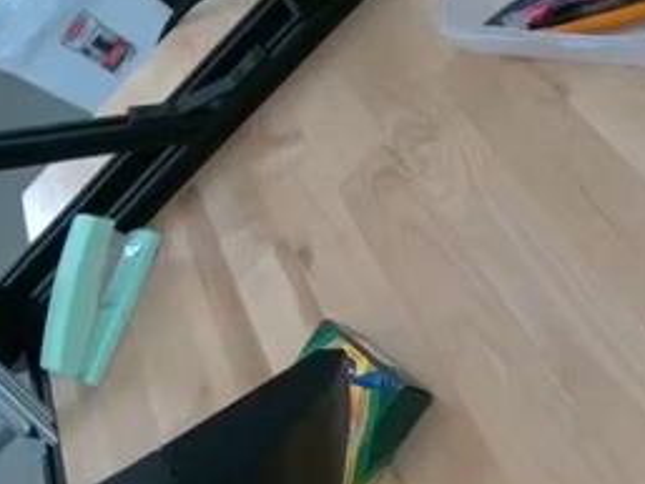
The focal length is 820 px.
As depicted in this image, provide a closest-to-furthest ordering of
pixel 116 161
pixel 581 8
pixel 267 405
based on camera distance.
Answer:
pixel 267 405, pixel 581 8, pixel 116 161

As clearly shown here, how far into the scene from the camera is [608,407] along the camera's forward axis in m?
0.342

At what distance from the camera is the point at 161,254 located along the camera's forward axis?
627mm

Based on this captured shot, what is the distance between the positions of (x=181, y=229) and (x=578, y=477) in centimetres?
37.0

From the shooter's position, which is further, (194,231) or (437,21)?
(194,231)

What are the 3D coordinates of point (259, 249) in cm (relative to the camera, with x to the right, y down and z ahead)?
(-3.9, 0.5, 55.1)

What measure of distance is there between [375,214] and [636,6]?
19.1 centimetres

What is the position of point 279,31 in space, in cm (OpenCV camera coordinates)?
(-2.9, -15.4, 60.7)

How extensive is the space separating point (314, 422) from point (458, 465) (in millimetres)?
314

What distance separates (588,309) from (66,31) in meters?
1.983

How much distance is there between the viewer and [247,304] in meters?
0.536

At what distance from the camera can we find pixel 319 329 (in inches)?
17.39

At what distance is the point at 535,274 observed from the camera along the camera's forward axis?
39.6 centimetres

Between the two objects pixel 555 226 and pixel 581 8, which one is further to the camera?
pixel 581 8

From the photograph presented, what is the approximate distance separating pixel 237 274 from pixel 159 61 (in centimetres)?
26.9

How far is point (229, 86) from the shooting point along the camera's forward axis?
1.991 feet

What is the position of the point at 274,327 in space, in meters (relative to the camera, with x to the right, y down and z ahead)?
(-0.027, 0.052, 0.509)

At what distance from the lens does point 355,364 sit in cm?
41.4

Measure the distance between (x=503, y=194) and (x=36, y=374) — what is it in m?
0.415

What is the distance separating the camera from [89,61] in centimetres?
219.2

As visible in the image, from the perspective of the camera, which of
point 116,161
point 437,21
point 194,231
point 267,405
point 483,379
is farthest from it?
point 116,161

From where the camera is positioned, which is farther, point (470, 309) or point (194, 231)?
point (194, 231)

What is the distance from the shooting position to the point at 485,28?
1.510ft
